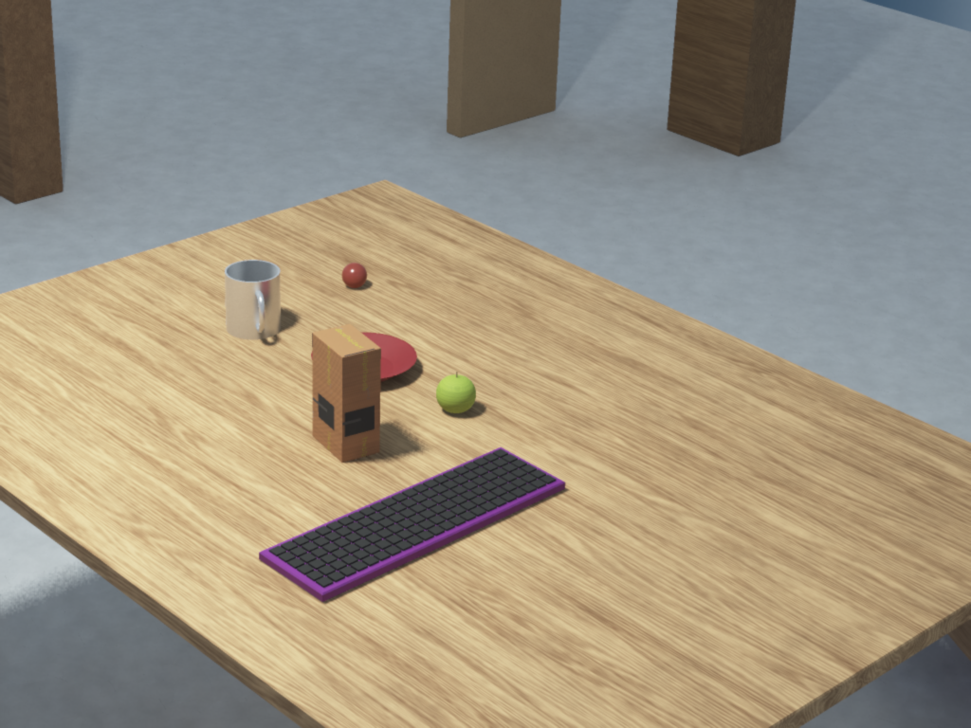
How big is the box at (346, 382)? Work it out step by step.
Actual span: about 19.3 cm
Edges: (346, 324), (346, 461)
Span in pixels = 461 - 324 = 137 px
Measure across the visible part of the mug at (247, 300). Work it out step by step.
Actual span: about 8.5 cm
Edges: (226, 300), (280, 300)
Span in pixels = 280 - 226 = 54 px
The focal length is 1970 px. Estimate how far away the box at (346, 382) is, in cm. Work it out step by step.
Distance from the camera = focal length * actual span / span in pixels = 1970 * 19.3 / 137 = 277.5 cm
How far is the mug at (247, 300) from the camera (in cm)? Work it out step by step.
Distance from the camera = focal length * actual span / span in pixels = 1970 * 8.5 / 54 = 310.1 cm
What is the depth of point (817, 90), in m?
6.733
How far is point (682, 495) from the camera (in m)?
2.733
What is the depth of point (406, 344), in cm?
306.9
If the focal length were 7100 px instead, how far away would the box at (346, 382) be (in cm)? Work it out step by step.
Distance from the camera = focal length * actual span / span in pixels = 7100 * 19.3 / 137 = 1000.2 cm
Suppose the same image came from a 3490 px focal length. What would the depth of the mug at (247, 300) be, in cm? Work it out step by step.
Distance from the camera = focal length * actual span / span in pixels = 3490 * 8.5 / 54 = 549.4 cm
